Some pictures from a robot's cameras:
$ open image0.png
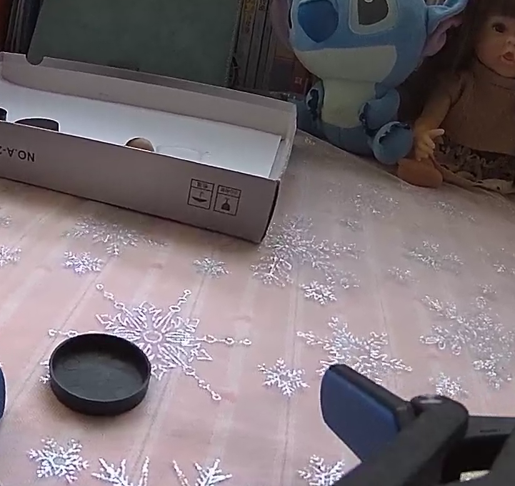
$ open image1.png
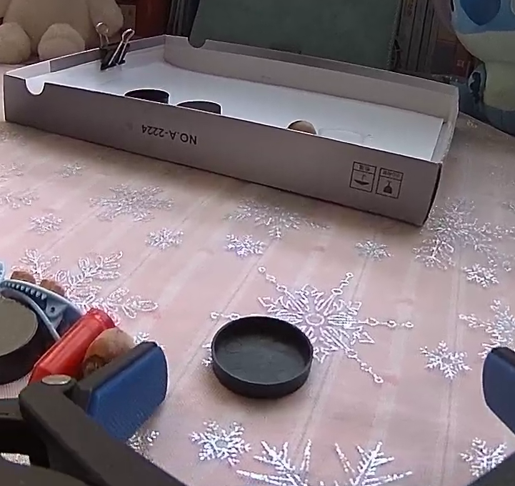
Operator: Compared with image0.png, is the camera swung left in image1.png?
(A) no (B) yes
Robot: B
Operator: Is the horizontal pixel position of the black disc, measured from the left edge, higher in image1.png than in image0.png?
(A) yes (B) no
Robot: A
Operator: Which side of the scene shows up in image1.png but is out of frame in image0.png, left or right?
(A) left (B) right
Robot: A
